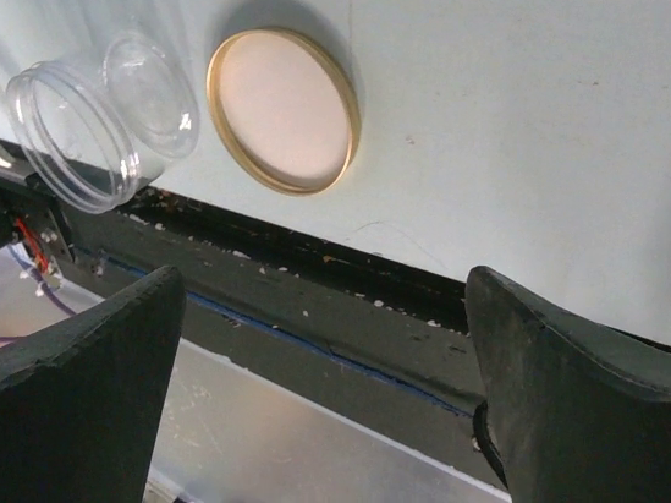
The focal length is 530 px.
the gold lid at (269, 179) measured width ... 3.4 inches
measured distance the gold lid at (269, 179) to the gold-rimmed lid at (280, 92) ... 2.0 inches
